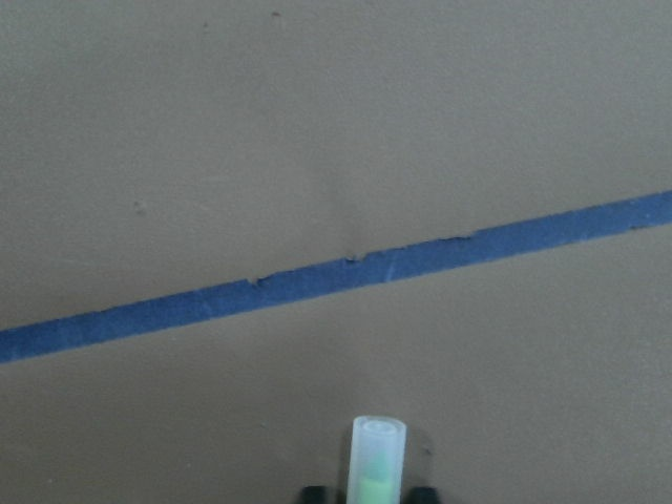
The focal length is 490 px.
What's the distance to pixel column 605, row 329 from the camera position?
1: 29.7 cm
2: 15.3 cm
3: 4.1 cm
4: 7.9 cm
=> 2
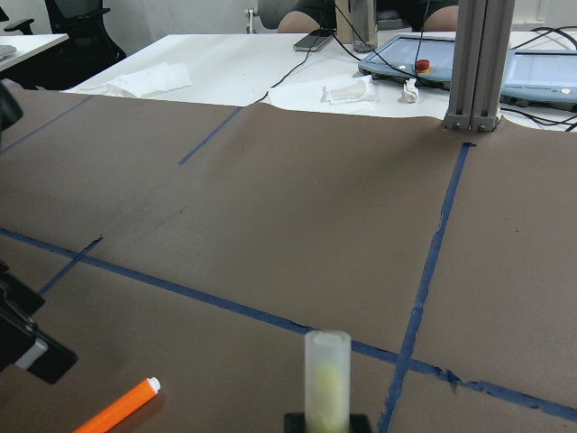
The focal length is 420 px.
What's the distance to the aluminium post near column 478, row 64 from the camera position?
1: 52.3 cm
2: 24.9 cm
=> 1
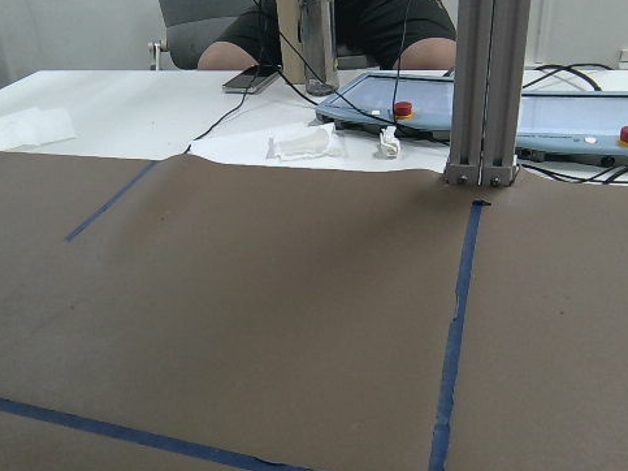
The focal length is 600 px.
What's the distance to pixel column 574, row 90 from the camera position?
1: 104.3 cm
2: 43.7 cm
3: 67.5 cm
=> 1
